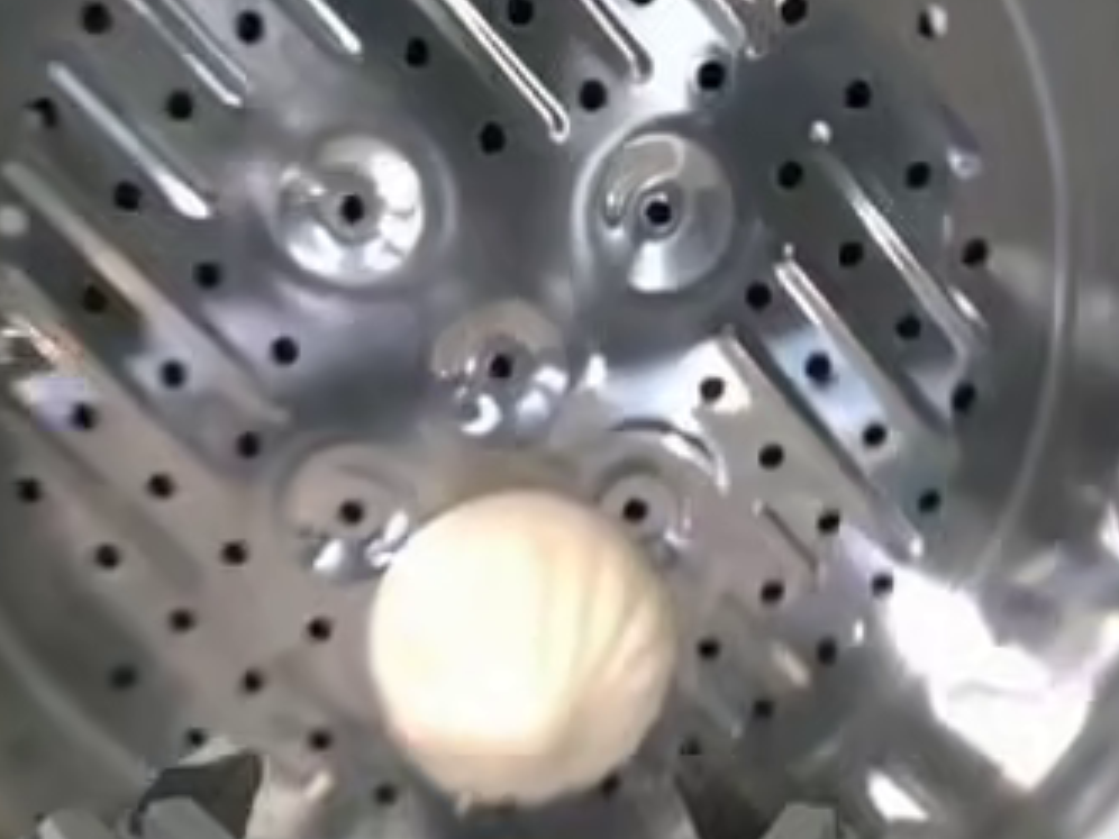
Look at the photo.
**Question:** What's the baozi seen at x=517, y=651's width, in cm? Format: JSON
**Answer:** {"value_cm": 7.4}

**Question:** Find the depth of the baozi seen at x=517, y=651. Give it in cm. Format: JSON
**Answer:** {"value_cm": 25.3}

